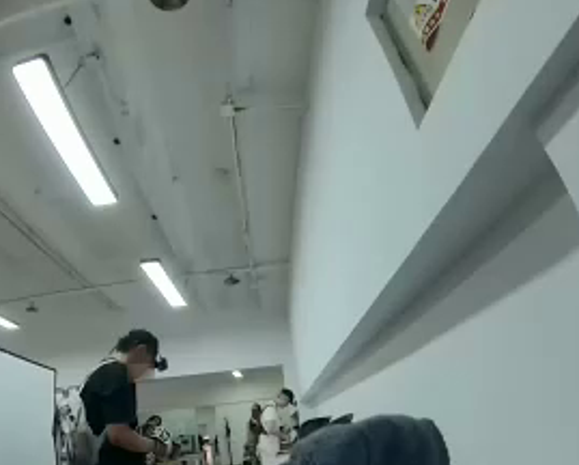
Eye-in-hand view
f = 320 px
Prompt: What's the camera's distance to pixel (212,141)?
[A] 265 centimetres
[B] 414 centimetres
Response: A

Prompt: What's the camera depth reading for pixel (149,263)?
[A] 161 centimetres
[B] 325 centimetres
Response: B

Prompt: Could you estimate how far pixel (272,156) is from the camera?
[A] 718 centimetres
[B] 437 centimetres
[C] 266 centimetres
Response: C

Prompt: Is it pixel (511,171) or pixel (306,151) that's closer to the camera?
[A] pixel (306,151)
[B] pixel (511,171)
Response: B

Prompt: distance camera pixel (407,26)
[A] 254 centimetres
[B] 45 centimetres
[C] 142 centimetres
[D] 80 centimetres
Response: D

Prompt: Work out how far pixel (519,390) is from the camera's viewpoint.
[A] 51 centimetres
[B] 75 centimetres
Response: A

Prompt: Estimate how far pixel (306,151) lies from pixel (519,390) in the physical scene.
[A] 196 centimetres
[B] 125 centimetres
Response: A

